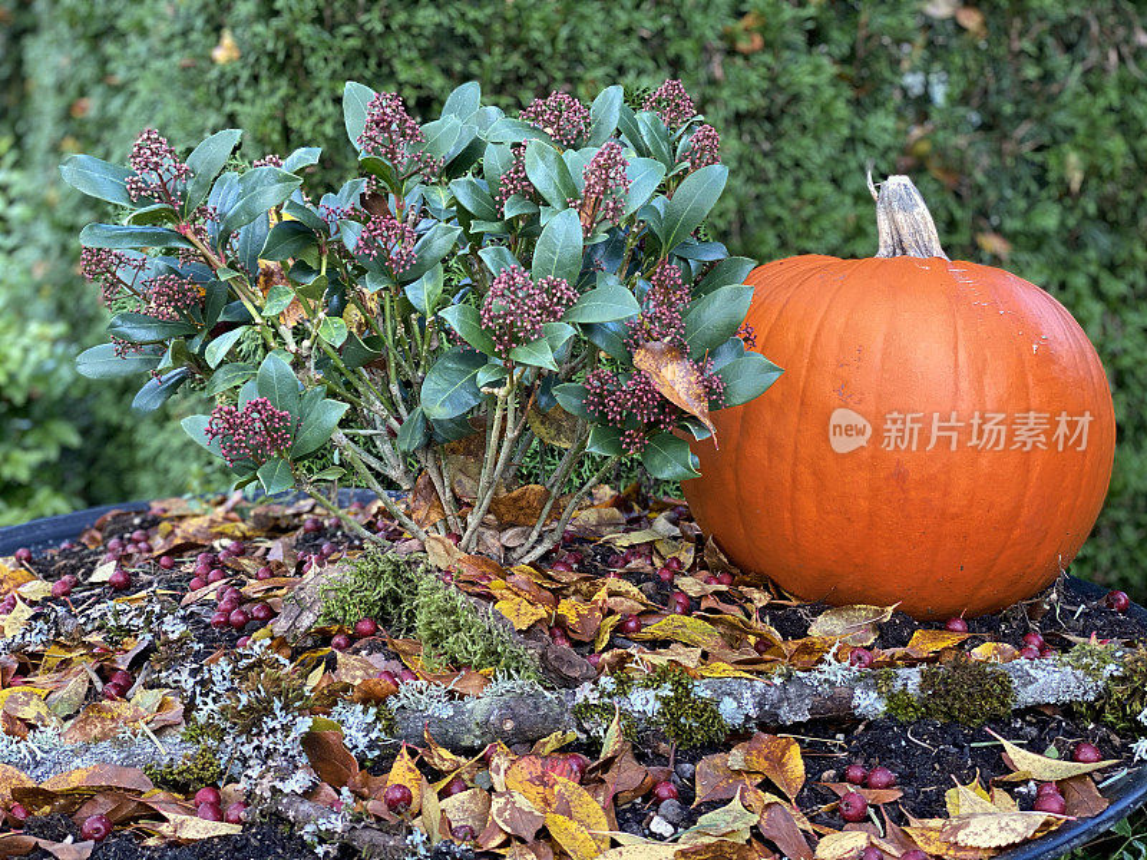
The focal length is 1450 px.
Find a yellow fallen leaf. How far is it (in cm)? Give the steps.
Pixel: (1045, 764)
Edges: (988, 733), (1117, 763)
Size in the image = sqrt((1117 - 988)^2 + (763 - 733)^2) = 132 px
Physical size: about 6.9 cm
Depth = focal length * physical size / size in the image = 1450 * 6.9 / 132 = 75.8 cm
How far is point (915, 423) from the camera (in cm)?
85.0
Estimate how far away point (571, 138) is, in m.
0.82
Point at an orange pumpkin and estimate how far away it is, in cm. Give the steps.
Pixel: (911, 430)
Edges: (683, 486), (1104, 379)
Size in the image = sqrt((1104 - 683)^2 + (486 - 379)^2) = 434 px
Physical size: about 26.2 cm
Depth = focal length * physical size / size in the image = 1450 * 26.2 / 434 = 87.5 cm
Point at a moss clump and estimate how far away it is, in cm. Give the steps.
Pixel: (423, 614)
Edges: (343, 576), (541, 674)
Size in the image = sqrt((541 - 343)^2 + (674 - 576)^2) = 221 px
Physical size: about 12.5 cm
Depth = focal length * physical size / size in the image = 1450 * 12.5 / 221 = 82.0 cm
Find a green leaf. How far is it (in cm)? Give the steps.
Pixel: (131, 237)
Edges: (81, 234), (194, 245)
Size in the image = sqrt((194 - 81)^2 + (245 - 234)^2) = 114 px
Physical size: about 6.2 cm
Depth = focal length * physical size / size in the image = 1450 * 6.2 / 114 = 78.9 cm
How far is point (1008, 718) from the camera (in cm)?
81.4
